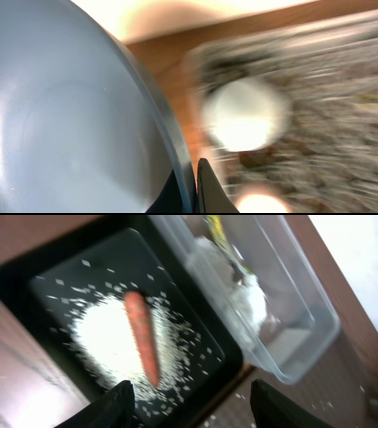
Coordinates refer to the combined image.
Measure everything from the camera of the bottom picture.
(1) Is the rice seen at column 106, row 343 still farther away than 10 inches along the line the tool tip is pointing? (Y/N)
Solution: N
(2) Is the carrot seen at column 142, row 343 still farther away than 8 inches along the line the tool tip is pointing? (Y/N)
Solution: N
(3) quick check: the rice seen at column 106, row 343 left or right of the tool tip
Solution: Left
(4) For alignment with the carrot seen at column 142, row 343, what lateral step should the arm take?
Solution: 0.06 meters to the left
